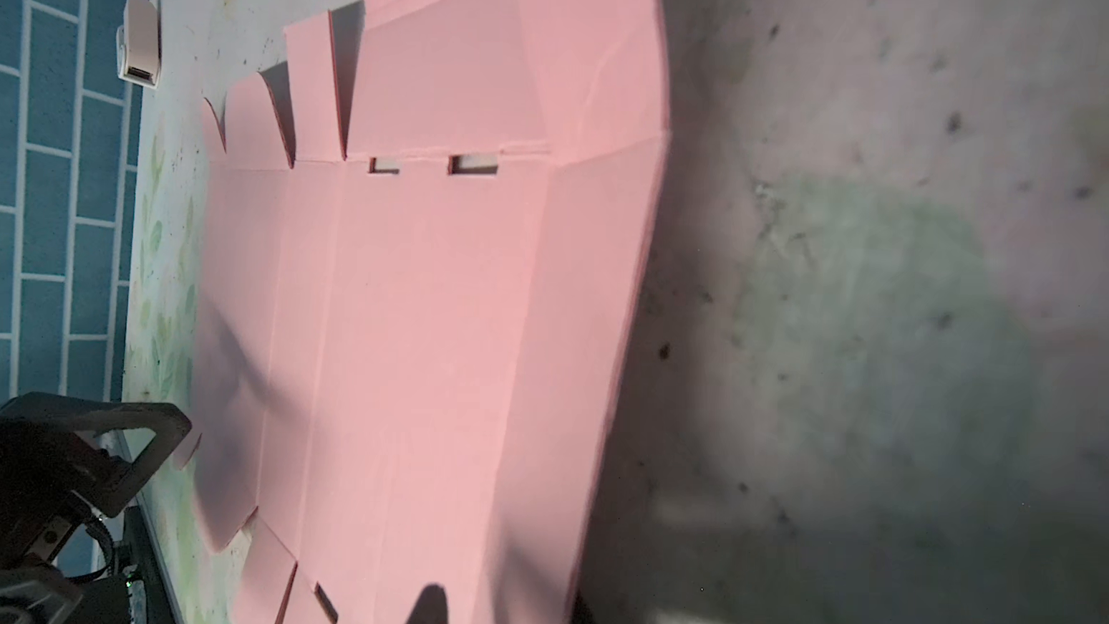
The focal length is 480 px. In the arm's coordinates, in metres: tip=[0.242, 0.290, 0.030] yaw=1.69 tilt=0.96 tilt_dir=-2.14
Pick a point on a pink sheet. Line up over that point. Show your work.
Pink sheet: at (415, 298)
Where the gripper would land: (494, 605)
Error right in the image ≈ -0.037 m
Error up in the image ≈ 0.062 m
Image right, in the arm's axes = (cos(yaw), sin(yaw)) = (cos(1.69), sin(1.69)) = (-0.119, 0.993)
Image up, in the arm's axes = (-sin(yaw), cos(yaw)) = (-0.993, -0.119)
Move = error right × image right + error up × image up = -0.037 × (-0.119, 0.993) + 0.062 × (-0.993, -0.119) = (-0.057, -0.044) m
Target = tip + move = (0.242, 0.290) + (-0.057, -0.044) = (0.185, 0.246) m
Distance to move = √((-0.057)² + (-0.044)²) = 0.072 m
Lined up before moving (within 0.02 m)? 0.072 ≥ 0.02, so no
